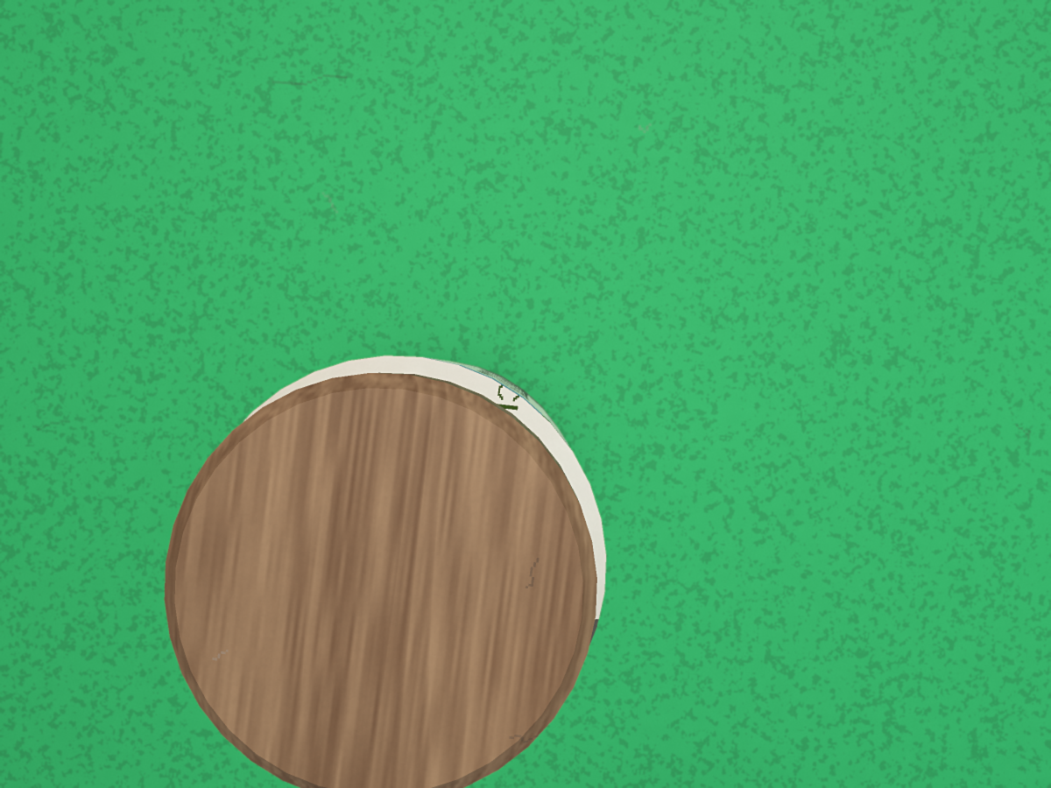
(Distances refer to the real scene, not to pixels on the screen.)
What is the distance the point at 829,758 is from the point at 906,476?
0.068 meters

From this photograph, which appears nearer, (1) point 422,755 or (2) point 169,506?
(1) point 422,755

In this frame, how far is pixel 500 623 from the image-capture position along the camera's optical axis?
14.8cm

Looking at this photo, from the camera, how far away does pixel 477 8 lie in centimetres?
25.8

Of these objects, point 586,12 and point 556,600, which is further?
point 586,12

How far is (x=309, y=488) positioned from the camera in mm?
147

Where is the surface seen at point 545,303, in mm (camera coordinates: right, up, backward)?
(5, 21, -260)

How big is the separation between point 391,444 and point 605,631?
0.129 m

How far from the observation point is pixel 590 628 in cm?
15.0

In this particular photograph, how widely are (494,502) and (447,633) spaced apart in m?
0.018

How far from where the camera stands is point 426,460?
0.147m

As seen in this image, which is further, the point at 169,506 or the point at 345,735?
the point at 169,506

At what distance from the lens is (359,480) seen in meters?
0.147

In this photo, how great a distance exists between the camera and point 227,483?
14.7 cm

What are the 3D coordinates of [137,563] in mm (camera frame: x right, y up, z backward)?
(-90, -40, -261)

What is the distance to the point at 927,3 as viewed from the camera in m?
0.259
